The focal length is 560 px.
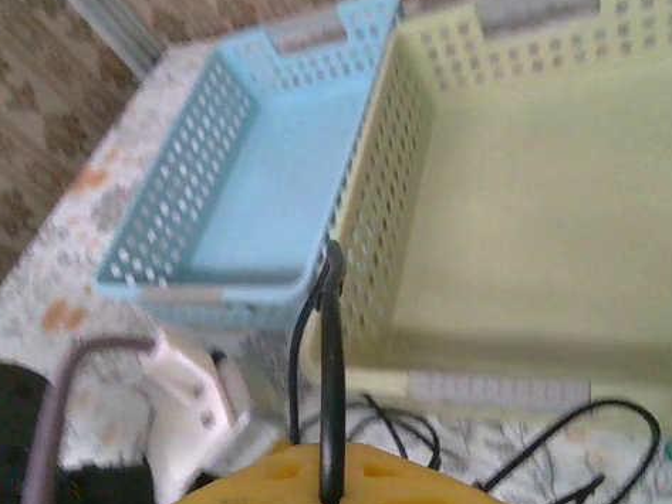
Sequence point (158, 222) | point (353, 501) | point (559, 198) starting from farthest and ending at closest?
point (158, 222) → point (559, 198) → point (353, 501)

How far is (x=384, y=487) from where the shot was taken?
7.4 cm

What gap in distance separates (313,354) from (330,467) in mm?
225

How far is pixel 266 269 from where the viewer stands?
46.6 cm

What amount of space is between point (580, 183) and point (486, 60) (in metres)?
0.13

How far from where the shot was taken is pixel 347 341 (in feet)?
1.09

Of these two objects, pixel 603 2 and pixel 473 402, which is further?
pixel 603 2

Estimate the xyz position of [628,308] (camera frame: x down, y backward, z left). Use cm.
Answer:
(3.2, -31.3, -16.4)

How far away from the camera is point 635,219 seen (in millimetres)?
341

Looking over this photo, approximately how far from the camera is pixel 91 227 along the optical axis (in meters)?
0.64

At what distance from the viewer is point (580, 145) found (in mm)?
388

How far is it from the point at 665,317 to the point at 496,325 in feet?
0.30

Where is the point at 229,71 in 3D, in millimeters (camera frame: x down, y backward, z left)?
(-185, -570, 110)

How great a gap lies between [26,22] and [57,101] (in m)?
0.11

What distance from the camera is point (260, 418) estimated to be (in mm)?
246

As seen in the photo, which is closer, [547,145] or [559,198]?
[559,198]

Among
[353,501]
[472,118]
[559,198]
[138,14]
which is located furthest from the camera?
[138,14]

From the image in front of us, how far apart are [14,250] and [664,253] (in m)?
0.77

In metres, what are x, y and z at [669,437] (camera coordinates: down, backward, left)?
(0.091, -0.271, -0.163)

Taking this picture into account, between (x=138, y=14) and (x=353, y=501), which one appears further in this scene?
(x=138, y=14)

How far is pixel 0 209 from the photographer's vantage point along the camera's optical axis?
0.74 meters

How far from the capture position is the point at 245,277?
47.2 centimetres

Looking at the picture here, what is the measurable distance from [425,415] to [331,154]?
0.861 feet
